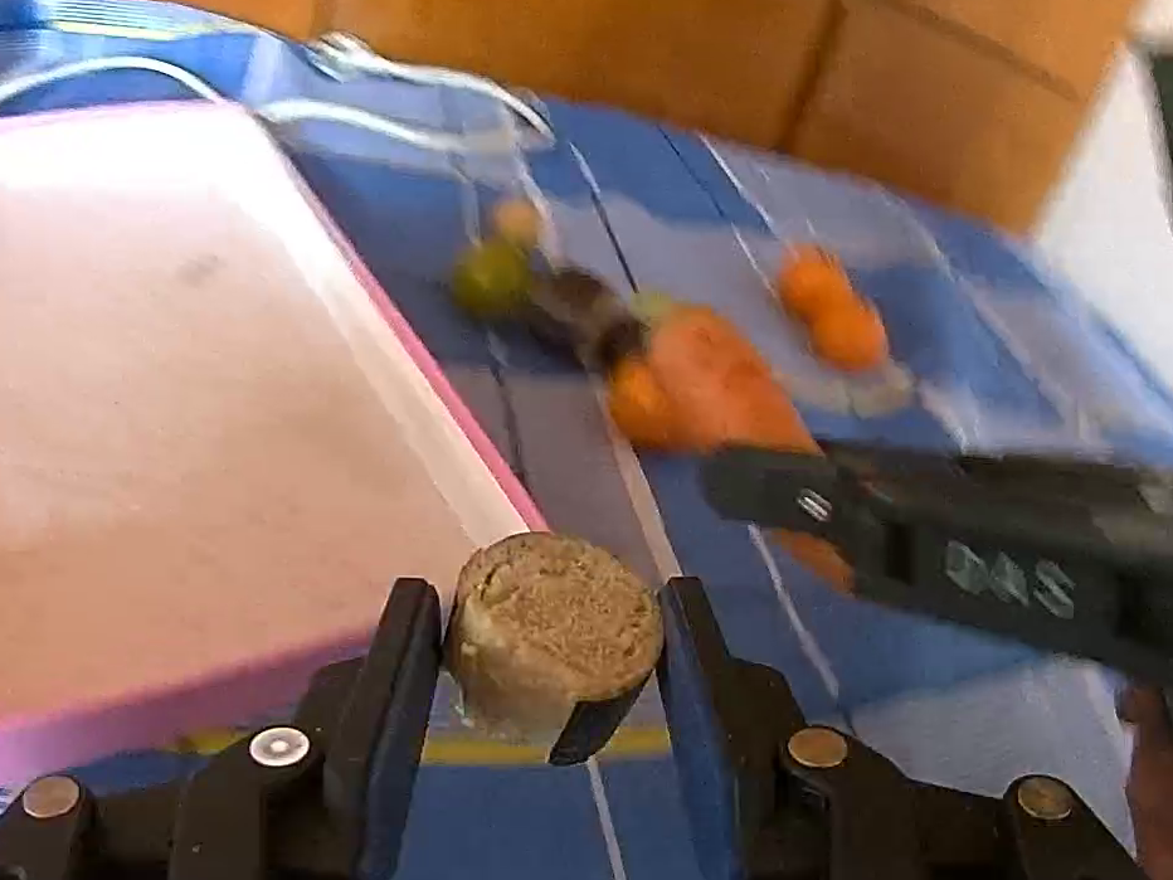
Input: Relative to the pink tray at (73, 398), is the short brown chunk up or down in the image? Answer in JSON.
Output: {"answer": "down"}
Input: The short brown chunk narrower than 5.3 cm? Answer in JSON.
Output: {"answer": true}
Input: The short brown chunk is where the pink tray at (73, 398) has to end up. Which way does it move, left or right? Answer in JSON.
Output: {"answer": "right"}
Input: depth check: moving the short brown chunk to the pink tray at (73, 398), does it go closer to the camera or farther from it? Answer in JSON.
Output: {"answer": "farther"}
